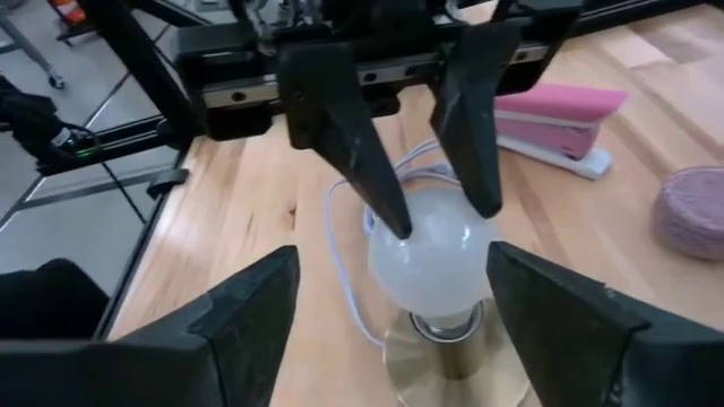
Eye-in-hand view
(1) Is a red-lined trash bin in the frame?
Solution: No
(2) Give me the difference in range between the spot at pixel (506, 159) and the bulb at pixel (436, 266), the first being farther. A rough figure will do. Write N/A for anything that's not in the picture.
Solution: 0.21 m
